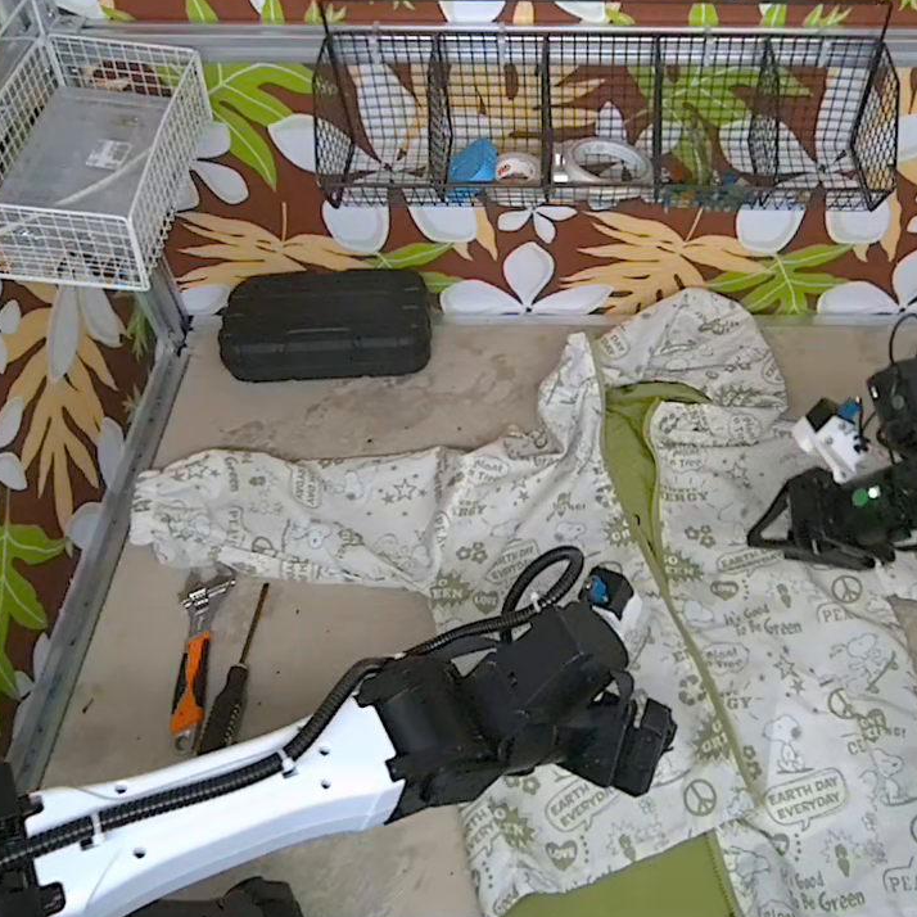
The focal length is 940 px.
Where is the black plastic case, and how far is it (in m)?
(275, 325), 1.161 m
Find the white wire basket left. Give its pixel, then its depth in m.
(76, 162), 0.873 m
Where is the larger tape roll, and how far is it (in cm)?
(604, 161), 100.2 cm
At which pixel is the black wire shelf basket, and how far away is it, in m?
(470, 100), 0.977 m
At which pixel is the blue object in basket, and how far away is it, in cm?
(479, 162), 94.4 cm
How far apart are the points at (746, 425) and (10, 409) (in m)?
0.769
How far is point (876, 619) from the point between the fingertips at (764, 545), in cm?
17.3
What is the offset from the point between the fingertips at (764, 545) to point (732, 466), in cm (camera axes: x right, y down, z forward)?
0.3, -6.2, 19.9
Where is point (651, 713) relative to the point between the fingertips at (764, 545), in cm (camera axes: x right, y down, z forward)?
-11.9, 10.0, -17.9
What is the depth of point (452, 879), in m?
0.815
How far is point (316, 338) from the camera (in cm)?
112.8
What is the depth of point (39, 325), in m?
0.972
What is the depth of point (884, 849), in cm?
82.1
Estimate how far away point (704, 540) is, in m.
1.025
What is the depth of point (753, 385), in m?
1.121
